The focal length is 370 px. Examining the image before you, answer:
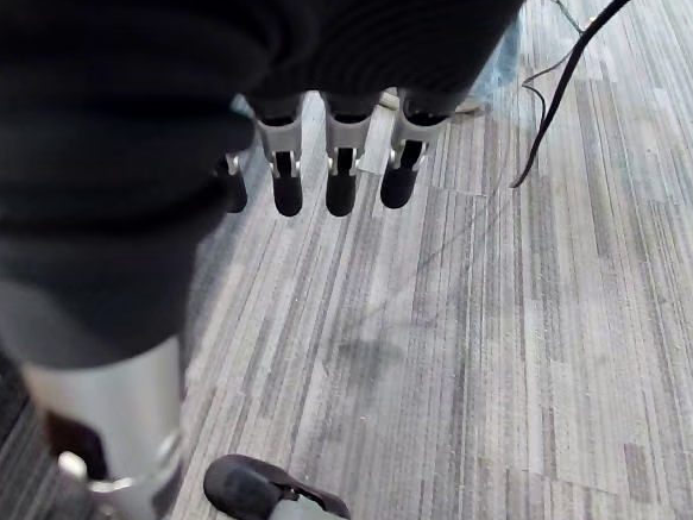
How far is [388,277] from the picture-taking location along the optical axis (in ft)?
2.098

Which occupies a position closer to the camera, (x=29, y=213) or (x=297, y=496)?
(x=29, y=213)

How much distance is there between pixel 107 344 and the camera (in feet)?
0.232

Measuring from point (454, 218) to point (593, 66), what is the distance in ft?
2.014

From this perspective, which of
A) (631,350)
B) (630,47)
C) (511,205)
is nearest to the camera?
(631,350)

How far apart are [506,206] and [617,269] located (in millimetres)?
213

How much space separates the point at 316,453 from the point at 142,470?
0.445 meters

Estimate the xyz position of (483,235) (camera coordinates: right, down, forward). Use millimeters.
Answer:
(249, -45, 695)

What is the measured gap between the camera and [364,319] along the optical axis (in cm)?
59.7

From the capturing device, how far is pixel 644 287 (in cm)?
64.6

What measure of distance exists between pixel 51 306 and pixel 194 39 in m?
0.050

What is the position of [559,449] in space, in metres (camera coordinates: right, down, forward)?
(0.290, 0.259, 0.505)

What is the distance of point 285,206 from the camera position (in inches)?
7.41

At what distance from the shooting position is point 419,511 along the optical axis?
460mm

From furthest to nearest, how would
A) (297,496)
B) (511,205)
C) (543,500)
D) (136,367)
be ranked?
(511,205)
(543,500)
(297,496)
(136,367)

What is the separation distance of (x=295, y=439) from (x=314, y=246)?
1.049 feet

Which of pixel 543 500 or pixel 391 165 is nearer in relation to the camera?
pixel 391 165

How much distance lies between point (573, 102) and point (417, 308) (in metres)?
0.653

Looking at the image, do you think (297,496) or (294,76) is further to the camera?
(297,496)

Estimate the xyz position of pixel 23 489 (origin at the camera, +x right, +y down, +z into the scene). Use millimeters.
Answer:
(-419, 297, 445)

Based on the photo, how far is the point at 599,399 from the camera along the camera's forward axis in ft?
1.776

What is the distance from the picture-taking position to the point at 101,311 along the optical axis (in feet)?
0.218

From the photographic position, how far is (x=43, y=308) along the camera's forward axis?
0.063 m
